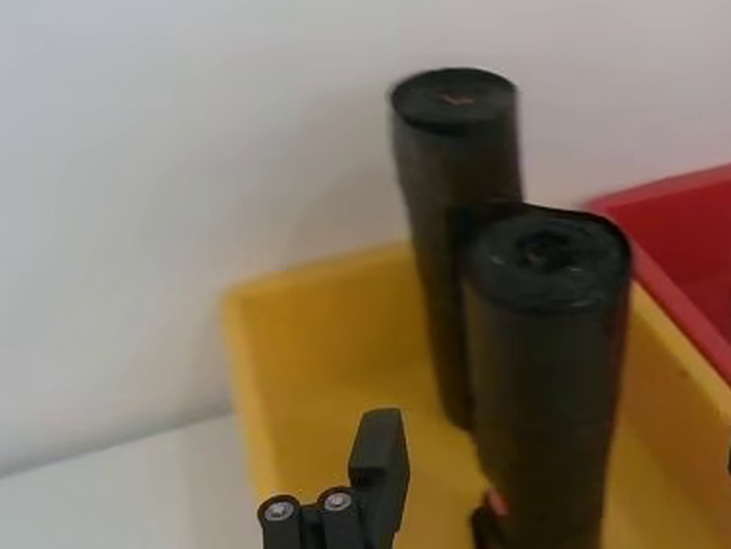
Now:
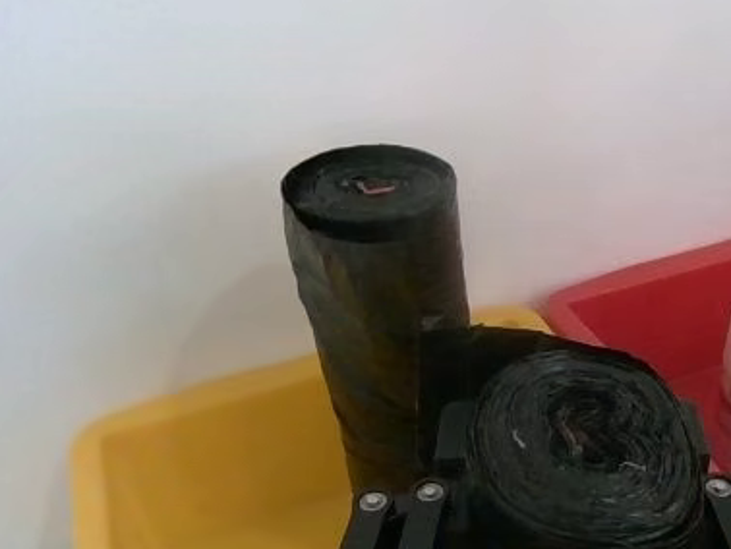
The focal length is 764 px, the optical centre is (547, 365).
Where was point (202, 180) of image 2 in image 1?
[324, 95]
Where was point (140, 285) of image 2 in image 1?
[275, 176]
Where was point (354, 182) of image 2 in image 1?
[443, 95]
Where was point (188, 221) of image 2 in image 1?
[312, 127]
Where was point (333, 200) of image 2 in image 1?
[428, 109]
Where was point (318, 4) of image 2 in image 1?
out of view
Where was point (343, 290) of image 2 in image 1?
[435, 177]
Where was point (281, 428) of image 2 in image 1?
[372, 300]
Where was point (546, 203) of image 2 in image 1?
[589, 121]
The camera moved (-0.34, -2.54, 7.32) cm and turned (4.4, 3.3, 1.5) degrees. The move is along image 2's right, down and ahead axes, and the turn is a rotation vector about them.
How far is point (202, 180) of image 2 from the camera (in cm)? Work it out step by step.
In image 1: (324, 95)
Lens distortion: small
Without the rotation = (324, 95) rotated by (-4.4, -3.3, -1.5) degrees = (275, 161)
Shift in x = 275 − 202 = 73 px
Pixels from centre = 275 − 547 = -272 px
Depth = (focal length × move right − pixels from centre × move ahead) / shift = (764 × (-0.34) − (-272) × 7.32) / 73 = (-259.76 − (-1991.04)) / 73 = 1731.28 / 73 = 23.7 cm
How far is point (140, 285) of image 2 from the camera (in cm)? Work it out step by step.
In image 1: (275, 176)
Lens distortion: small
Without the rotation = (275, 176) rotated by (-4.4, -3.3, -1.5) degrees = (225, 241)
Shift in x = 225 − 140 = 85 px
Pixels from centre = 225 − 547 = -322 px
Depth = (focal length × move right − pixels from centre × move ahead) / shift = (764 × (-0.34) − (-322) × 7.32) / 85 = (-259.76 − (-2357.04)) / 85 = 2097.28 / 85 = 24.7 cm
